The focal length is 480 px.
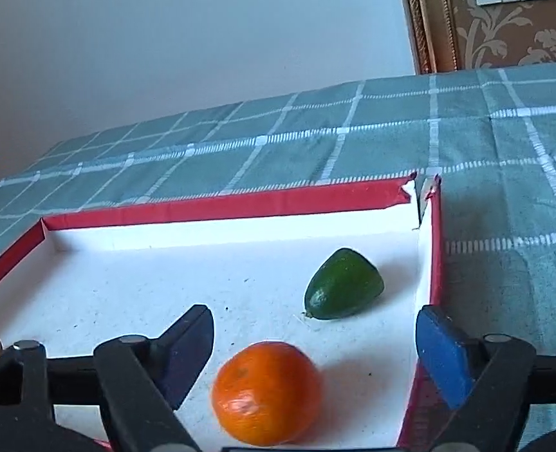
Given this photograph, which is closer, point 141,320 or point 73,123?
point 141,320

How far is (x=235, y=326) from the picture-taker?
0.851 ft

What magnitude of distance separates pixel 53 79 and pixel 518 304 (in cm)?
94.2

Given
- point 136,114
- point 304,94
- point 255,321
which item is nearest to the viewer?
point 255,321

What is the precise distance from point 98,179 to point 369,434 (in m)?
0.477

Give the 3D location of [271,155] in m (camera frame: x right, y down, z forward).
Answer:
(-0.006, -0.069, 0.467)

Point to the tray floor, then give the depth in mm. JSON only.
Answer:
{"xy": [166, 279], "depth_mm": 314}

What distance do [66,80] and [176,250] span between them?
2.343 feet

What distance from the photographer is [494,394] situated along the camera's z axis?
7.1cm

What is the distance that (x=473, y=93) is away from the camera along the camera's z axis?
480 mm

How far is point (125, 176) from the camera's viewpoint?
0.536m

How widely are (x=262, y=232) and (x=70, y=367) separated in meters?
0.239

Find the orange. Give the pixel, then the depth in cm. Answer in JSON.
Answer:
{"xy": [266, 393], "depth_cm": 17.2}

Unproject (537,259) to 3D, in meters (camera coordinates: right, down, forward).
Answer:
(0.141, 0.020, 0.236)

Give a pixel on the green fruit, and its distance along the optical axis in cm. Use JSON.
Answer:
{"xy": [343, 292], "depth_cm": 23.2}

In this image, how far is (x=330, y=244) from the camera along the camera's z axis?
0.299 metres

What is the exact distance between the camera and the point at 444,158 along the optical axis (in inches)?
14.45

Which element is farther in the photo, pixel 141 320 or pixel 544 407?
pixel 141 320

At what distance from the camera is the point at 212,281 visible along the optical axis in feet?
0.985

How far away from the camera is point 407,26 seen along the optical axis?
739mm
